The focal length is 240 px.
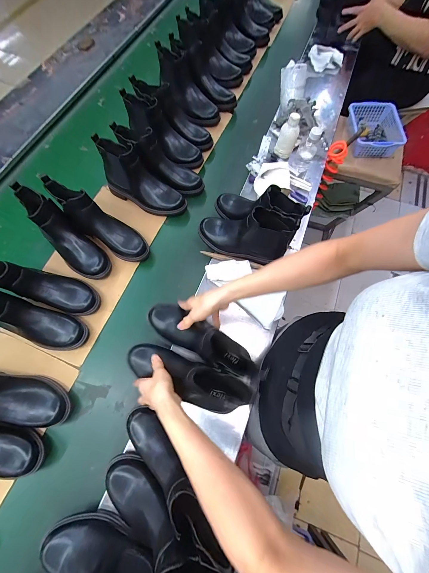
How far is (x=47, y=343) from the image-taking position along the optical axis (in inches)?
23.14

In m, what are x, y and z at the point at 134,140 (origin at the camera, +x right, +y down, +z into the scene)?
(-0.227, -0.414, 0.676)

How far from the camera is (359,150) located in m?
0.89

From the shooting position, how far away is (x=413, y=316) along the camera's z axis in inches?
8.11

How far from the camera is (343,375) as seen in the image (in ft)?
0.77

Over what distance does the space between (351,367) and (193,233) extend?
1.972ft

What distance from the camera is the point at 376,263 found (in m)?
0.33

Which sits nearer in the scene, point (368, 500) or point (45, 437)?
point (368, 500)

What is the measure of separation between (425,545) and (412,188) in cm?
237.8

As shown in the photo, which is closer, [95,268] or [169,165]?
[95,268]

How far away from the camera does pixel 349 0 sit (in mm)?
1021

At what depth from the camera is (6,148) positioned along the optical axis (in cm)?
84.5

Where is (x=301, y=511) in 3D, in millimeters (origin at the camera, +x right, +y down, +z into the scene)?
(403, 1036, 1095)

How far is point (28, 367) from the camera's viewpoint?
59.9cm

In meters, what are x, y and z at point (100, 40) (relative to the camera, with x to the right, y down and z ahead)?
(-0.508, -1.096, 1.059)

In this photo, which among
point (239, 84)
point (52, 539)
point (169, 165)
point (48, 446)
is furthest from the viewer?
point (239, 84)

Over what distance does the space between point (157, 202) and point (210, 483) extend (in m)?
0.70

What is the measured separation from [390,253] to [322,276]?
105mm

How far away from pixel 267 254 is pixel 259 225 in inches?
4.06

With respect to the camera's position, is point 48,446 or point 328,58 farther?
point 328,58

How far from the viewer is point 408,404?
180 mm

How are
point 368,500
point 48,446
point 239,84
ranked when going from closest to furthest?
point 368,500 < point 48,446 < point 239,84

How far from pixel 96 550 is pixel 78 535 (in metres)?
0.05
